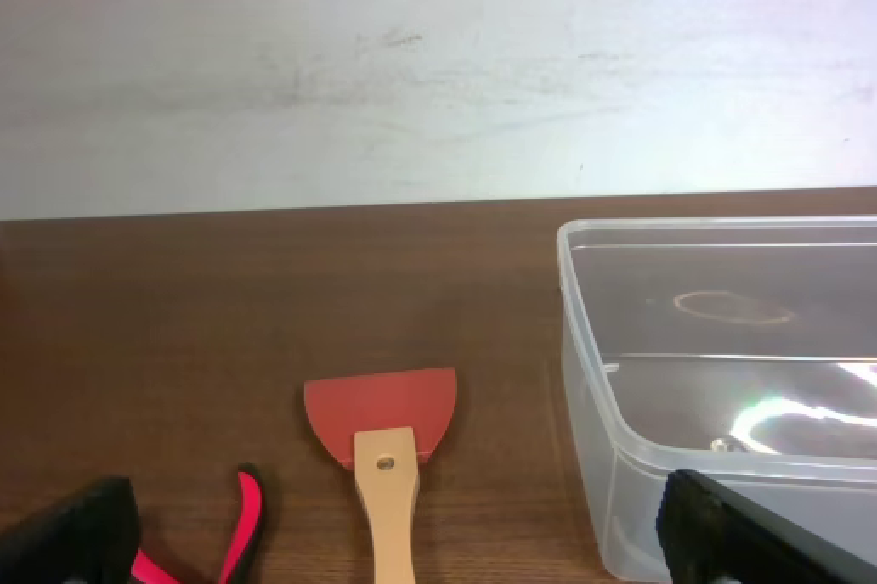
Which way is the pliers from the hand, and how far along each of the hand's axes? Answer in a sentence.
The hand-frame displacement from the fingertips to the pliers is 0.114 meters left, 0.151 meters down and 0.099 meters forward.
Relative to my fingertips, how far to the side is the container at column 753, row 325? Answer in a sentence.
The sideways correction needed to align the end effector with the container is 0.220 meters right.
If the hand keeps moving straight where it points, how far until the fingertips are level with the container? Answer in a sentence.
The remaining forward travel before the fingers are even with the container is 0.233 meters.
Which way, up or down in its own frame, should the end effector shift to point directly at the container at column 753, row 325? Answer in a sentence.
In the gripper's own frame, pointing straight at the container at column 753, row 325 requires the gripper to move down.
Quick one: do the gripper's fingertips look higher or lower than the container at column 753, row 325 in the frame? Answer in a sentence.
The gripper's fingertips are lower in the frame.
